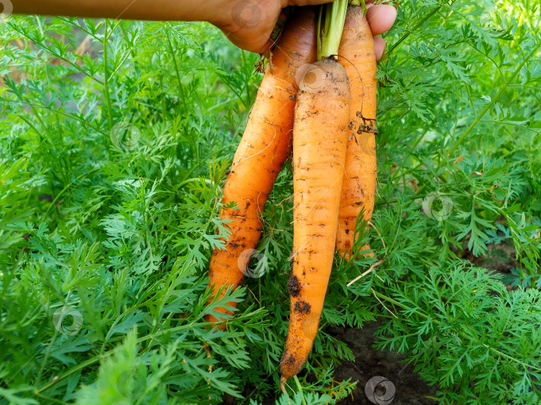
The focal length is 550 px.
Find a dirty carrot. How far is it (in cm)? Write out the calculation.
Pixel: (314, 202)
Edges: (283, 387), (328, 59)
Apparent size = sqrt((328 - 283)**2 + (387 - 59)**2) = 331 px
Real size ~ 20.5 cm
Distance from the camera = focal length * real size / apparent size = 550 * 20.5 / 331 = 34.1 cm
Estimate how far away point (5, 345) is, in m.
0.238
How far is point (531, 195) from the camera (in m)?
0.436
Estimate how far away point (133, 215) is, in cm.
33.4
